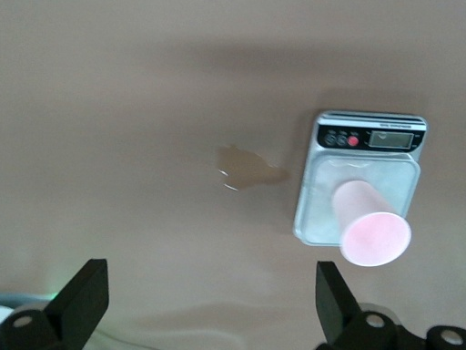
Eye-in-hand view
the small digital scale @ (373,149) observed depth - 45.5 centimetres
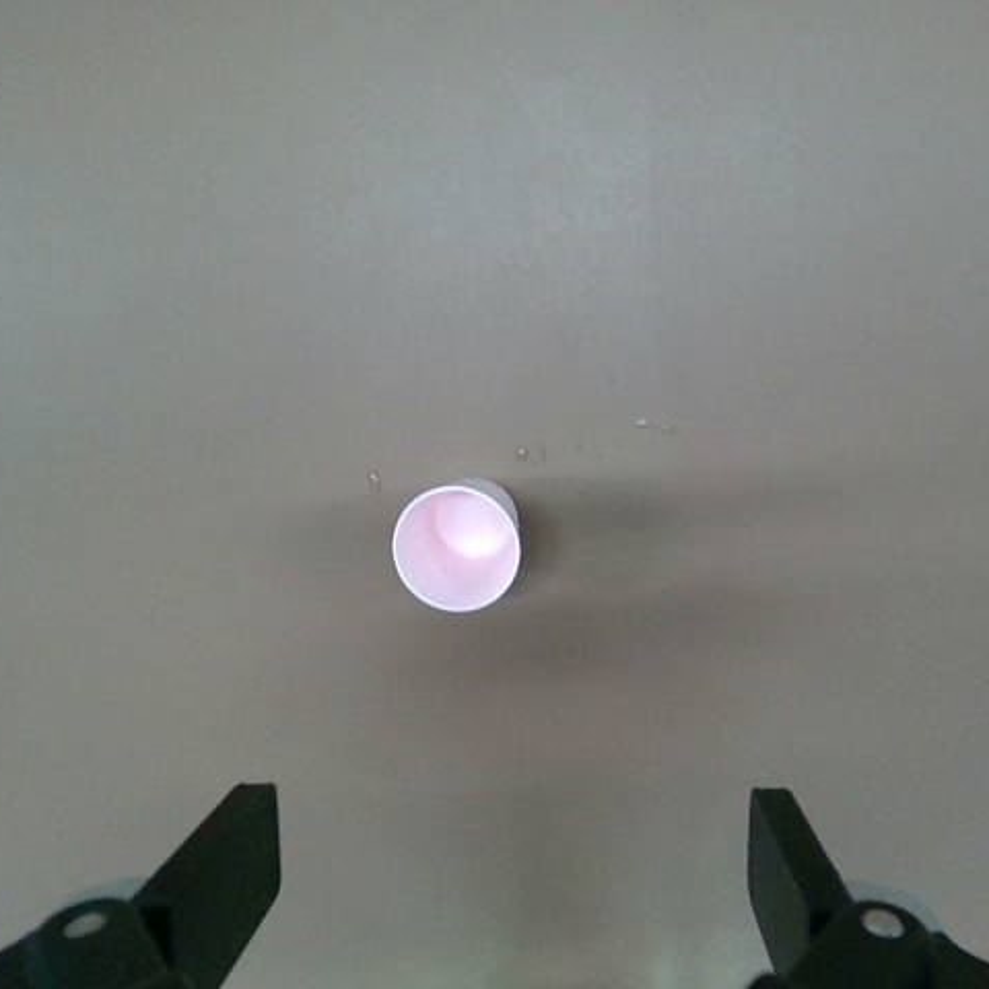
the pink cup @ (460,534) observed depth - 53.7 centimetres
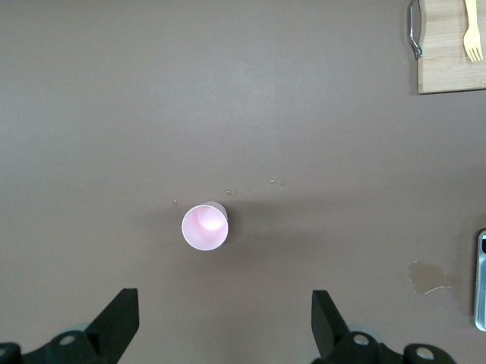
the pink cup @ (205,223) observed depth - 54.3 centimetres
